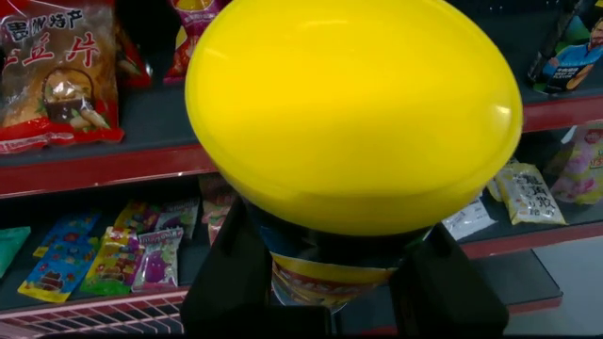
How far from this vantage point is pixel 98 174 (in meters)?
0.400

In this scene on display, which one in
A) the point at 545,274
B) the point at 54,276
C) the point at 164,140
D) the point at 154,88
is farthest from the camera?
the point at 545,274

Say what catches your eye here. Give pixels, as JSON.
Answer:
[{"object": "yellow lid", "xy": [353, 113]}]

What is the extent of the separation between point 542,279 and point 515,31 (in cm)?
94.7

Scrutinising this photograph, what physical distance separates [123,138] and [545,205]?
953mm

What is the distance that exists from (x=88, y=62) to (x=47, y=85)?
5.8 centimetres

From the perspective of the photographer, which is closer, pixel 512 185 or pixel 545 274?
pixel 512 185

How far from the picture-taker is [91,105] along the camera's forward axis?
0.401 metres

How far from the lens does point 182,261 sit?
73.1 centimetres

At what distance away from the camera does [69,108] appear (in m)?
0.396

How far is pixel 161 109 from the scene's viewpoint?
457mm

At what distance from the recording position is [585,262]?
1.208 metres

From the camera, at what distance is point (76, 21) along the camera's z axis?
0.424 m

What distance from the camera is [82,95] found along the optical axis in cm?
39.8

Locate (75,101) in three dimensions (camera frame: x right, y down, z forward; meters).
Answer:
(-0.296, -0.100, 0.396)

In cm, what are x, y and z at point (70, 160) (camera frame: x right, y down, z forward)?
(-30.1, -2.1, 39.3)

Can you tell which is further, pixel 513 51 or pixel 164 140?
pixel 513 51

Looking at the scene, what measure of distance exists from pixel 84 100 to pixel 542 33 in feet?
2.513
